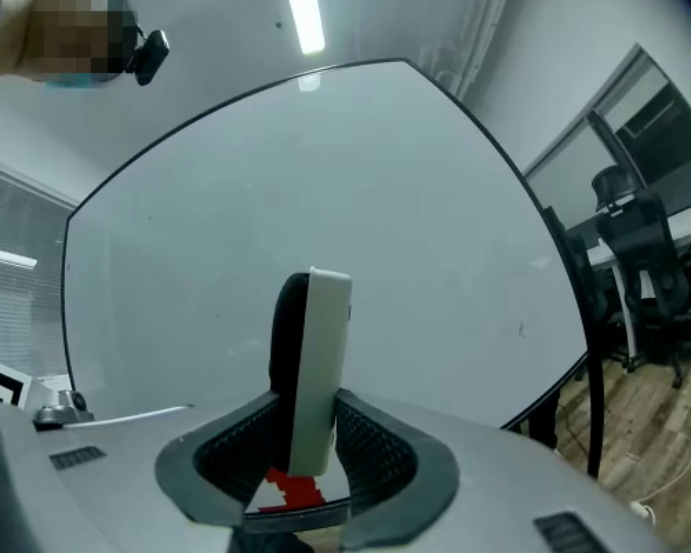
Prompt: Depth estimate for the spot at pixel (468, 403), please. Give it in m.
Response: 0.265 m

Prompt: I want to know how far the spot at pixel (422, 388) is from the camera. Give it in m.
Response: 0.271 m

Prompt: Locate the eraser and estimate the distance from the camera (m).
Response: (315, 362), 0.093 m

